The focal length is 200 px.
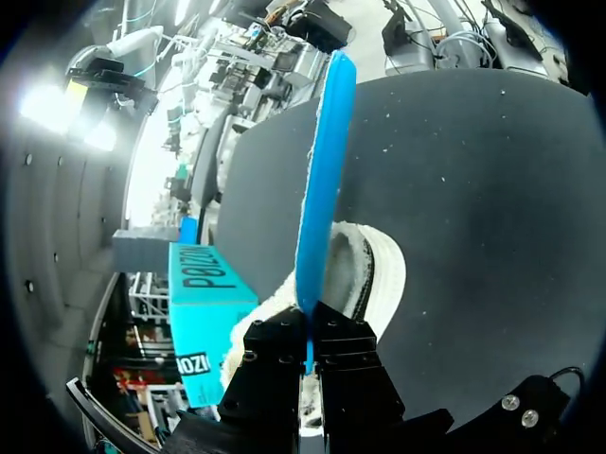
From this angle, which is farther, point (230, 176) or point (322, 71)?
point (322, 71)

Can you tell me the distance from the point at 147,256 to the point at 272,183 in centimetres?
166.2

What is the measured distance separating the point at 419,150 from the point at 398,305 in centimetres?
13.3

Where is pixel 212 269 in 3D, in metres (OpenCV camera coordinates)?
(-0.220, 0.082, 0.412)

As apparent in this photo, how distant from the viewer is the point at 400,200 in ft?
0.515

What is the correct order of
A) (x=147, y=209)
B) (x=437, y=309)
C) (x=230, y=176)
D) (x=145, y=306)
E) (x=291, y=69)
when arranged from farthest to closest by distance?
(x=147, y=209)
(x=145, y=306)
(x=291, y=69)
(x=230, y=176)
(x=437, y=309)

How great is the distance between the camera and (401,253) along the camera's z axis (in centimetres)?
15.1

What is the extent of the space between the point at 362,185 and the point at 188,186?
475.5 centimetres

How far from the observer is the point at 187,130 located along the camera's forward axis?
3649mm

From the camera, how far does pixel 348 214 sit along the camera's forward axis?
0.655 ft

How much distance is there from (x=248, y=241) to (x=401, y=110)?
346 millimetres

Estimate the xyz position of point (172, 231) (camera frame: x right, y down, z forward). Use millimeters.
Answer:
(-1294, -16, 1578)

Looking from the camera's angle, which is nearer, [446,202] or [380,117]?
[446,202]

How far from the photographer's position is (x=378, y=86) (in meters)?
0.178

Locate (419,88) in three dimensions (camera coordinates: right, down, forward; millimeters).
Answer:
(110, -144, 137)

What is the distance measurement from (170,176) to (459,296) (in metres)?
5.086

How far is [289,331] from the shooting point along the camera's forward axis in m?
0.082

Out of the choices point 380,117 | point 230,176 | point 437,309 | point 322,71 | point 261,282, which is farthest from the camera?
point 322,71

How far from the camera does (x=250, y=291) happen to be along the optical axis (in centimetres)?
35.0

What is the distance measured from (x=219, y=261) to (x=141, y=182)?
469.2cm

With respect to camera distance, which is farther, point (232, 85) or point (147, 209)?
point (147, 209)

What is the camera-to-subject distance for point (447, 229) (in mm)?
123

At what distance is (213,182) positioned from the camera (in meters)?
1.101
